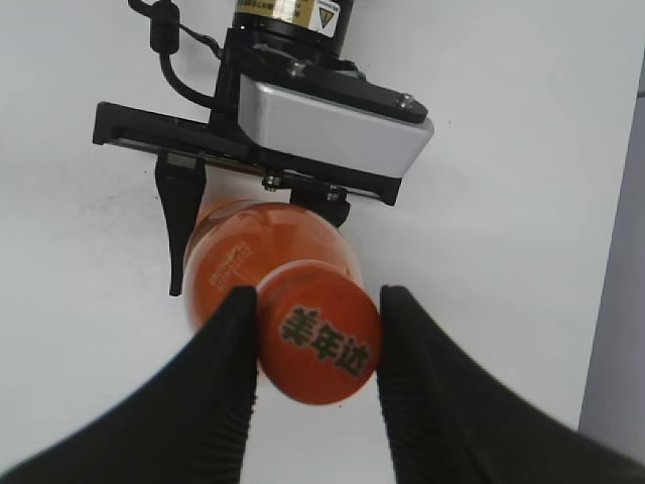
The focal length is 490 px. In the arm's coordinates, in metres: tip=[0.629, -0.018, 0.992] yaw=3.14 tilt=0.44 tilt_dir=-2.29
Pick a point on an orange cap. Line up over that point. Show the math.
Orange cap: pixel (319, 346)
Spot straight below the gripper: (319, 329)
Gap right in the image ≈ -0.004 m
Gap up in the image ≈ 0.000 m
Image right, in the arm's axes = (cos(yaw), sin(yaw)) = (cos(3.14), sin(3.14)) = (-1.000, 0.002)
Image up, in the arm's axes = (-sin(yaw), cos(yaw)) = (-0.002, -1.000)
Move = gap right · image right + gap up · image up = -0.004 · (-1.000, 0.002) + 0.000 · (-0.002, -1.000) = (0.004, 0.000) m
Goal = tip + move = (0.629, -0.018) + (0.004, 0.000) = (0.633, -0.018) m
Distance to move = √(0.004² + 0.000²) = 0.004 m
Lined up before moving (within 0.02 m)? 0.004 < 0.02, so yes
